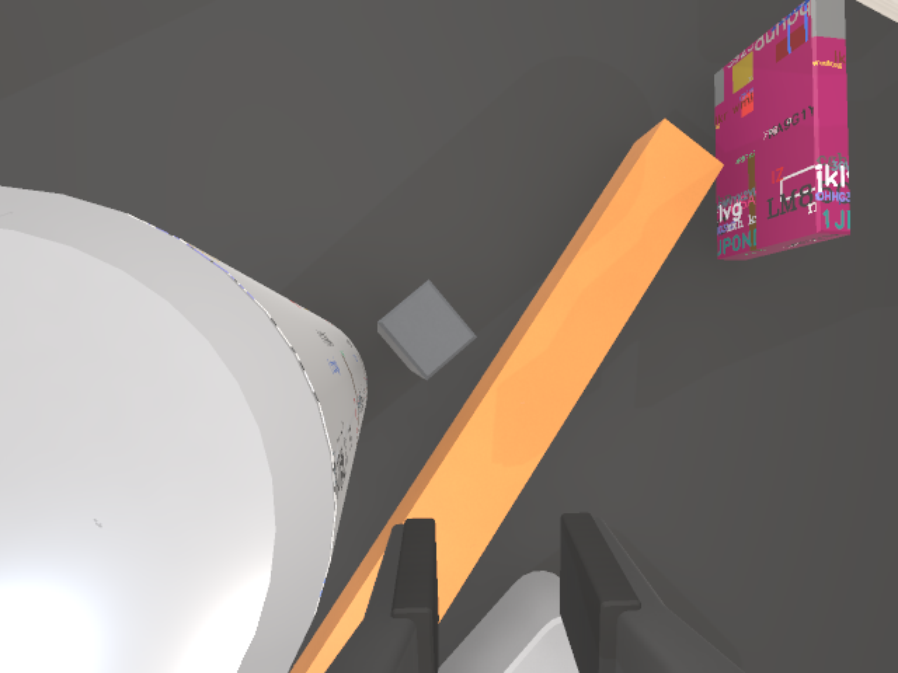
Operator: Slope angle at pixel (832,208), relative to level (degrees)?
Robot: roughly 0 deg
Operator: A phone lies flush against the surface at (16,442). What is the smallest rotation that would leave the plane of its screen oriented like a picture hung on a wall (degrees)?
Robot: roughly 90 deg
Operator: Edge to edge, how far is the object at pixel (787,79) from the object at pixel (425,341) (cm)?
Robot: roughly 11 centimeters
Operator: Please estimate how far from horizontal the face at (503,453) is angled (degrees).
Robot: roughly 0 deg
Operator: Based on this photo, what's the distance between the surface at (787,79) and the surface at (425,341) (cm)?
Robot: roughly 15 centimeters
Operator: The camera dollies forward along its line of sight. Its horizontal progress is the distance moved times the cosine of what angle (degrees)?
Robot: roughly 81 deg
